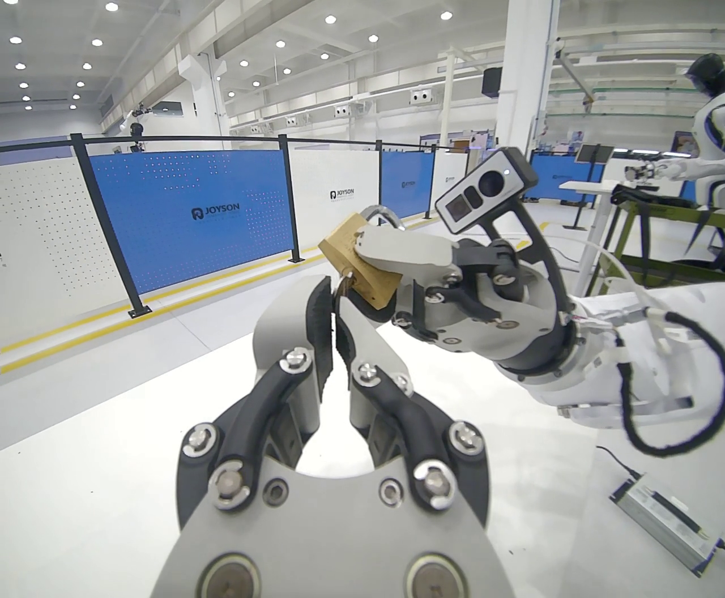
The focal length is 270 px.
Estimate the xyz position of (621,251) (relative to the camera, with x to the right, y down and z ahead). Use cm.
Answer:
(143.4, -26.1, 130.2)

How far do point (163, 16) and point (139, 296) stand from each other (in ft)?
17.808

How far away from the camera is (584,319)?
17.1cm

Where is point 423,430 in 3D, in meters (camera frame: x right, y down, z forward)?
(0.022, 0.035, 0.072)

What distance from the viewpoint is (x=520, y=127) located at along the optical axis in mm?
3316

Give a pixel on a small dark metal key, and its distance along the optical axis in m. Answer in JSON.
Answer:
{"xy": [346, 280], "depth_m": 0.139}

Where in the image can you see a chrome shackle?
(388, 214)

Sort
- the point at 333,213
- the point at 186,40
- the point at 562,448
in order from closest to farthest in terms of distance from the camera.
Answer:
1. the point at 562,448
2. the point at 333,213
3. the point at 186,40

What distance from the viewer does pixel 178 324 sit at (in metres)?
1.780

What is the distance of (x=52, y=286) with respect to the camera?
1.533 m

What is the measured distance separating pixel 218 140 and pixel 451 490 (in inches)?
97.65

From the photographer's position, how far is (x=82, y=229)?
5.111 ft

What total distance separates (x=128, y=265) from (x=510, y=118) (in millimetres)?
4464

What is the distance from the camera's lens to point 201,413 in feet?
1.353

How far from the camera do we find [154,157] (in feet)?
5.629

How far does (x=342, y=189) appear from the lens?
3.080 m

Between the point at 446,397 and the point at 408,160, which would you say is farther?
the point at 408,160

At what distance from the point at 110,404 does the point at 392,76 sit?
23.565 ft

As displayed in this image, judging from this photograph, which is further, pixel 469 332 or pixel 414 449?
pixel 469 332
